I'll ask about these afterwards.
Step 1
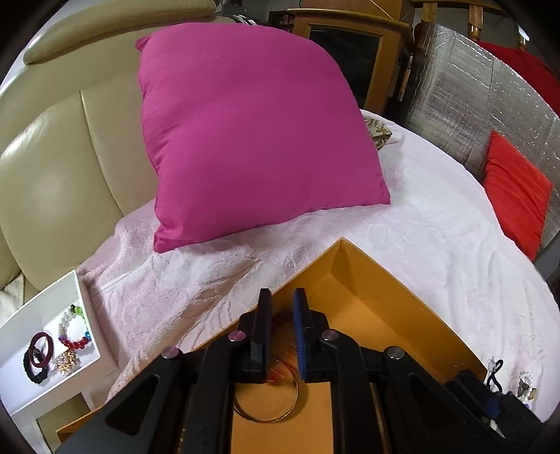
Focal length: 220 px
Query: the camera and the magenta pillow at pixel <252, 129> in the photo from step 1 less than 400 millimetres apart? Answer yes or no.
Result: yes
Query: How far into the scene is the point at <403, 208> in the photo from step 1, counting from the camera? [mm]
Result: About 363 millimetres from the camera.
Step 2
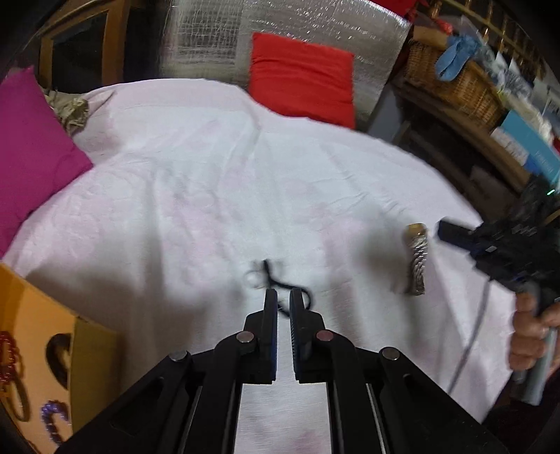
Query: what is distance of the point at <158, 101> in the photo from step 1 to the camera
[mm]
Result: 173 millimetres, roughly.
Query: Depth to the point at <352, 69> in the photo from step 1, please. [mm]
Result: The camera is 540 millimetres from the point at <352, 69> in the photo from step 1.
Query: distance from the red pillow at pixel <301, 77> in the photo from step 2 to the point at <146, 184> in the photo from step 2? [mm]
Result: Looks like 635 millimetres.
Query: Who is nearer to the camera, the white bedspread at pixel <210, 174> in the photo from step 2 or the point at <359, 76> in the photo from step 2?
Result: The white bedspread at pixel <210, 174> in the photo from step 2 sits closer.
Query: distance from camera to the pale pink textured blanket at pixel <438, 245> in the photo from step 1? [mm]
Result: Looks like 286 millimetres.
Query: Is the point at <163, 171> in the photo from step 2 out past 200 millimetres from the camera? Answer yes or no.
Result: yes
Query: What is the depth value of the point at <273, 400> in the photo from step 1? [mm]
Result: 140 millimetres or so.
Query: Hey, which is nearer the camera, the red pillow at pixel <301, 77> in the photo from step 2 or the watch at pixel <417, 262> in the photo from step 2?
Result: I'd say the watch.
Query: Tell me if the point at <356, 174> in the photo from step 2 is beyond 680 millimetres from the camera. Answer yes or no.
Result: no
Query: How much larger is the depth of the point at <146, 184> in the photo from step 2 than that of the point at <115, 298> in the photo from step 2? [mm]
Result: I'd say 86 millimetres.
